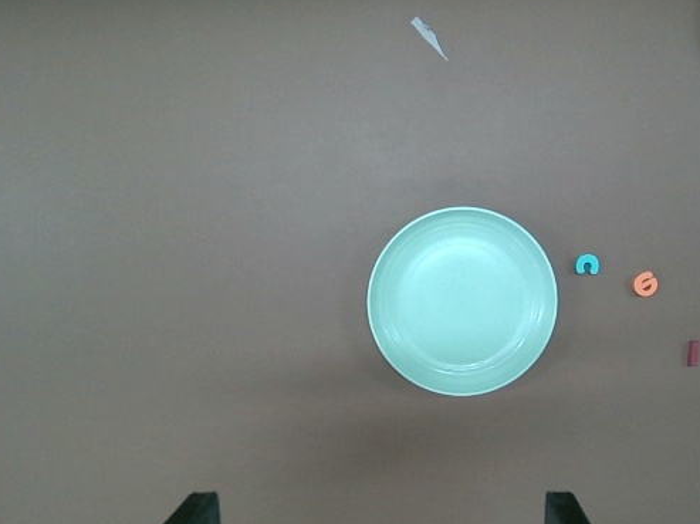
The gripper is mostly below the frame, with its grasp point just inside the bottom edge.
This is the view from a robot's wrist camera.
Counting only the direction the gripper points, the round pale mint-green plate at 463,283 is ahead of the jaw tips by 43.1 centimeters.
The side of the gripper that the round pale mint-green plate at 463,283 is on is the right.
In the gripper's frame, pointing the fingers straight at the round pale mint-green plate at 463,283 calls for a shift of 5.7 centimeters to the right and 3.8 centimeters up.
